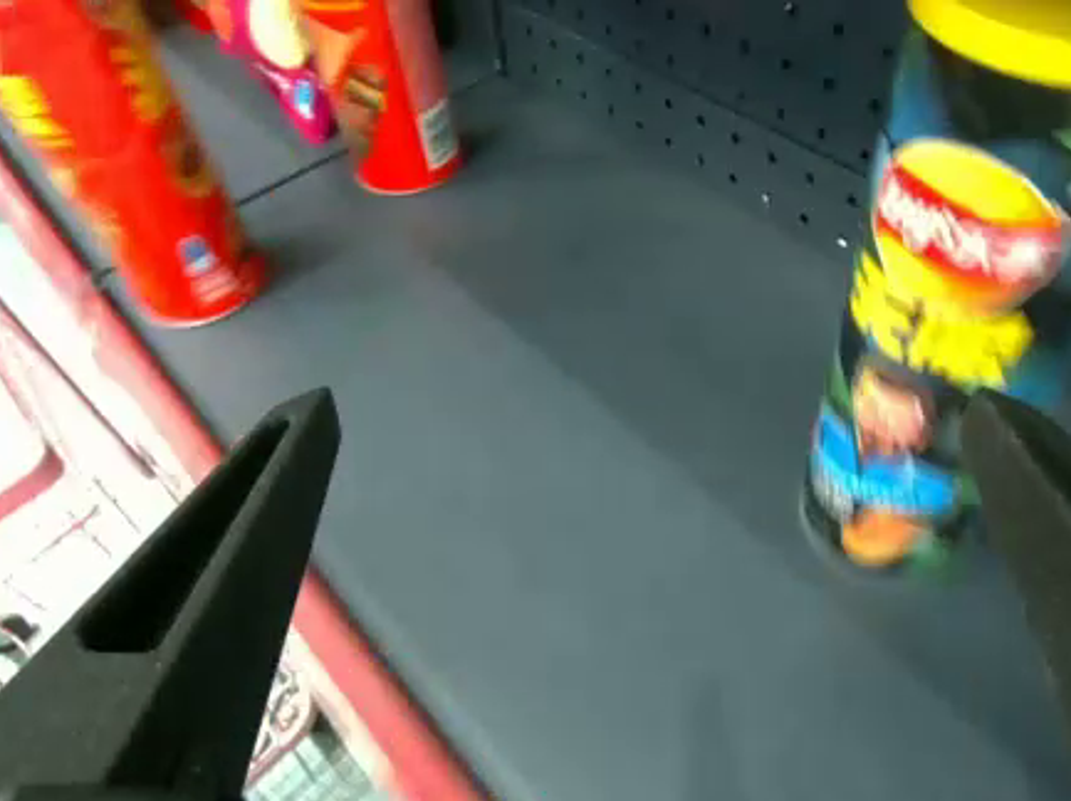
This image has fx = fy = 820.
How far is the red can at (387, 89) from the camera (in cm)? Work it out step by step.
True size ~ 5.9 cm
Endpoints: (333, 102), (442, 77)
Size in the image = sqrt((442 - 333)**2 + (102 - 77)**2) = 112 px
Distance = focal length * true size / size in the image = 820 * 5.9 / 112 = 43.2 cm
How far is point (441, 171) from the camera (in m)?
0.481
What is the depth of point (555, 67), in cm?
52.4
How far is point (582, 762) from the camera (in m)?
0.282
